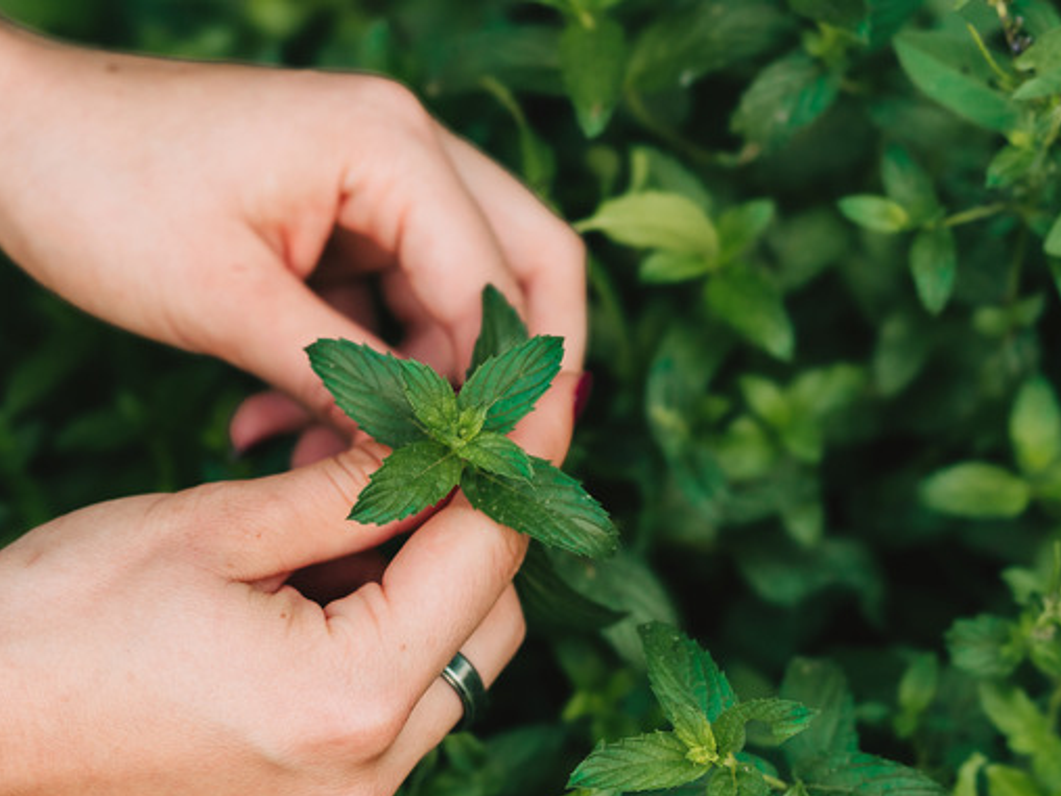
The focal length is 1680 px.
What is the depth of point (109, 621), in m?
0.346
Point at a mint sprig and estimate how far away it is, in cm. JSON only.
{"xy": [464, 433], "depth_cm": 35.8}
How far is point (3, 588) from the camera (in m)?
0.353
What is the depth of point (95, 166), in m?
0.411
